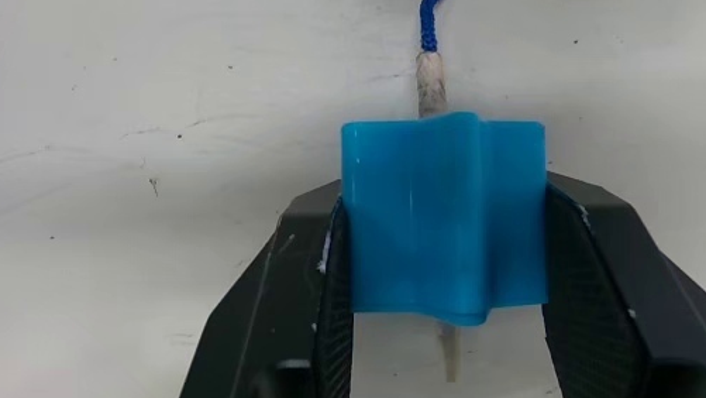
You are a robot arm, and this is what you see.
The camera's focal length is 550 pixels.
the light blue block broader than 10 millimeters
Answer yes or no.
Yes.

